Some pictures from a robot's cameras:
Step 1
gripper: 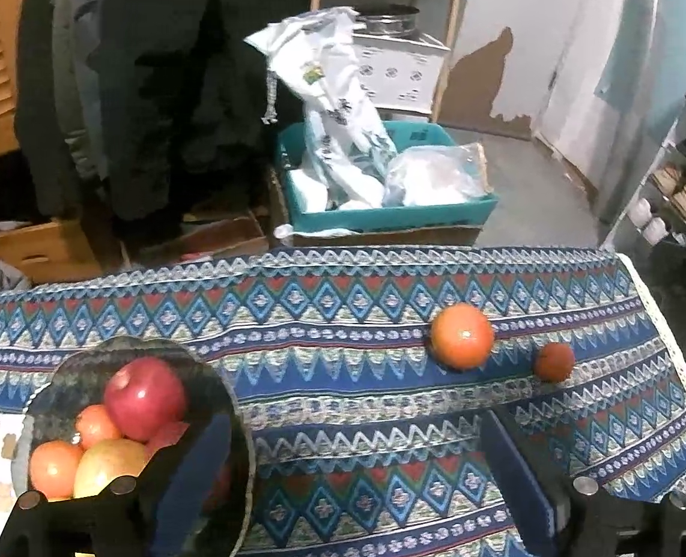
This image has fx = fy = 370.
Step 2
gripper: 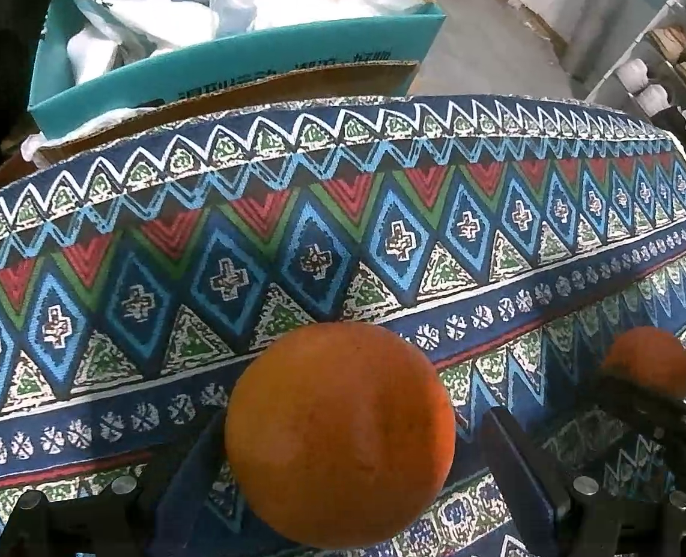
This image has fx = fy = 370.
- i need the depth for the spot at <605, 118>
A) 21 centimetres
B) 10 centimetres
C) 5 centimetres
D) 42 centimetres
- A) 21 centimetres
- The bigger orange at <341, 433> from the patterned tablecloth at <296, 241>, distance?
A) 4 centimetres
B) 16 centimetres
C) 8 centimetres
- C) 8 centimetres
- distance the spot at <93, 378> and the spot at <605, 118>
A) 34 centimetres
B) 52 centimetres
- A) 34 centimetres
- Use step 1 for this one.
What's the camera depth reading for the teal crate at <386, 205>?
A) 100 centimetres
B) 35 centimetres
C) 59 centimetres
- C) 59 centimetres
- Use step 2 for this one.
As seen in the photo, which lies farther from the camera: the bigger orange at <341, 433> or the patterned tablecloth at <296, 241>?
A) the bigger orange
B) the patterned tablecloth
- B) the patterned tablecloth
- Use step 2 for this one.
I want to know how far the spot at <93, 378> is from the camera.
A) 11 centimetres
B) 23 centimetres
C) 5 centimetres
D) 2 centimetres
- A) 11 centimetres
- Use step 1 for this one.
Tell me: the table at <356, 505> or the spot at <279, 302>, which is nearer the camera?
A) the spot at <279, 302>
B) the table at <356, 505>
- B) the table at <356, 505>
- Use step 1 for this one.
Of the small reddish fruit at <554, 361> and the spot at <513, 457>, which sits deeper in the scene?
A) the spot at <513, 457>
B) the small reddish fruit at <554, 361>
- B) the small reddish fruit at <554, 361>
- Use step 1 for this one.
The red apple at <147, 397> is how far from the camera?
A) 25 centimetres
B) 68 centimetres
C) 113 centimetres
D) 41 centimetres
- A) 25 centimetres
